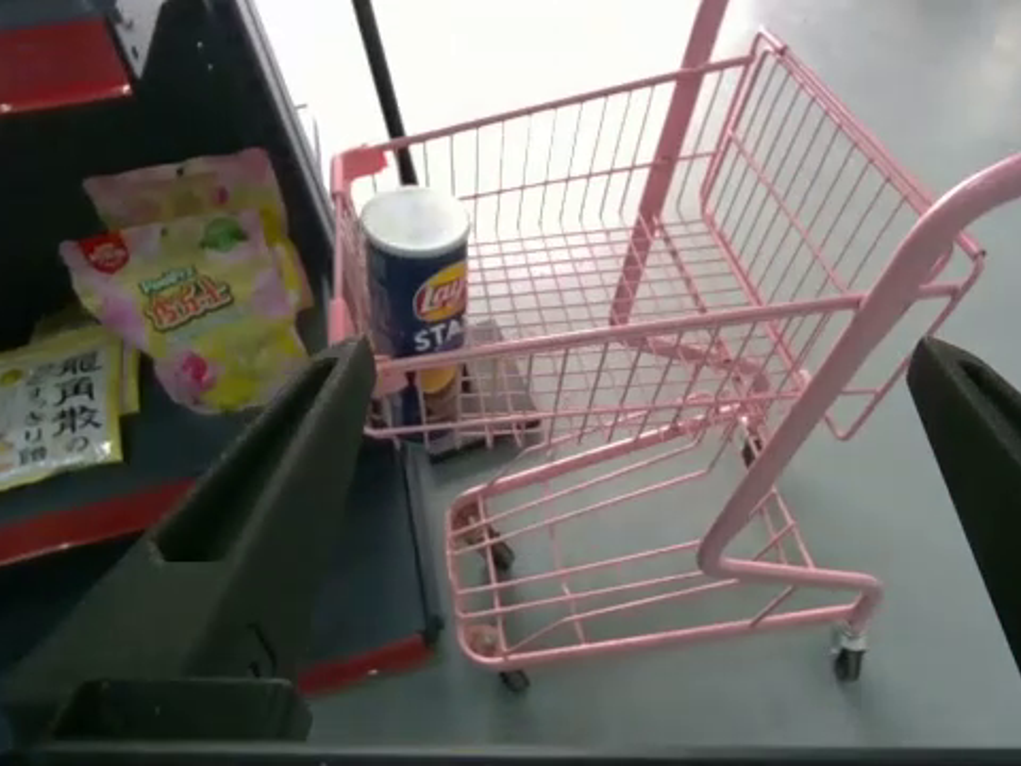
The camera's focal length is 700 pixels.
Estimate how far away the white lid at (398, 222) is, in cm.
43.0
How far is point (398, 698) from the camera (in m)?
1.03
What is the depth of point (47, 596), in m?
1.03
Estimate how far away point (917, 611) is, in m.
1.09
